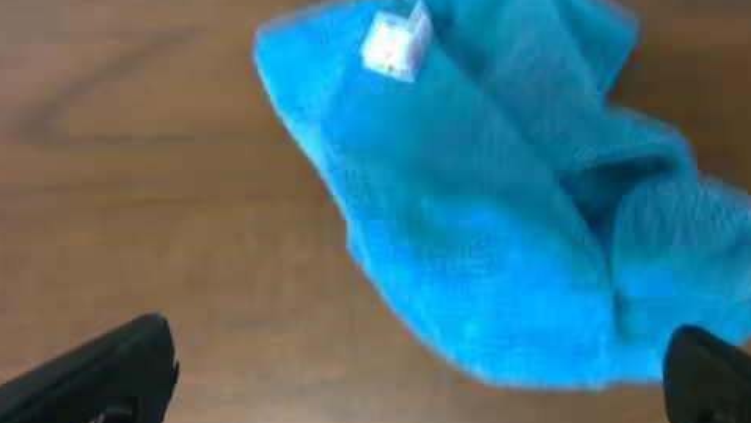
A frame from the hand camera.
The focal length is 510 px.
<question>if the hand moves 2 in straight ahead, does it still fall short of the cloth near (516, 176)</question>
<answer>Yes.</answer>
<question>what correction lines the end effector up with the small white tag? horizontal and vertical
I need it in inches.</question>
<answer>0.4 in left, then 1.4 in up.</answer>
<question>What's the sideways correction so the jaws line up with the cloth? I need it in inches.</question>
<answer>1.4 in right.</answer>
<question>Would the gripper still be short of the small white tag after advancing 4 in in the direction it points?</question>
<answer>Yes.</answer>
